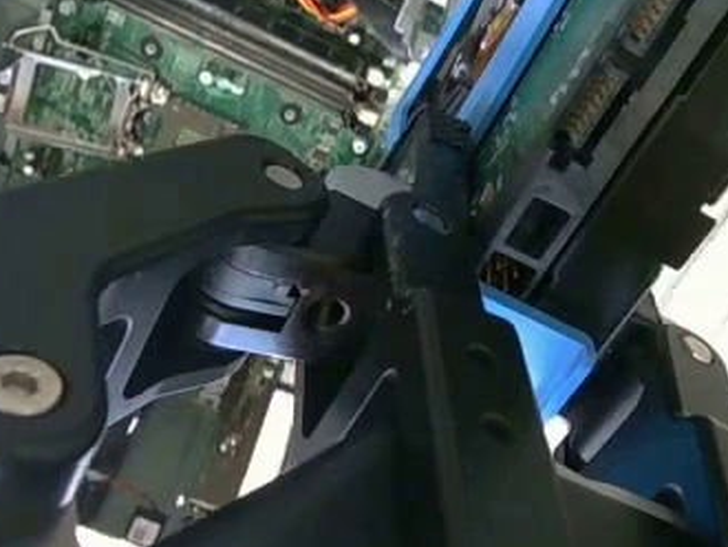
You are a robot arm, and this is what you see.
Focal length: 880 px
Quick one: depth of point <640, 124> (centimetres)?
Close to 11.4 centimetres.

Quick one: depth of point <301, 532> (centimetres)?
Close to 7.5 centimetres.

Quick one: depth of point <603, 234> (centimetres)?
Close to 12.1 centimetres.

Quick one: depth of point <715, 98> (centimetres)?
Close to 10.9 centimetres.

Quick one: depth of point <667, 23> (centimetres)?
Close to 10.9 centimetres.

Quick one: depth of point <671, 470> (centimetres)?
Close to 10.3 centimetres.

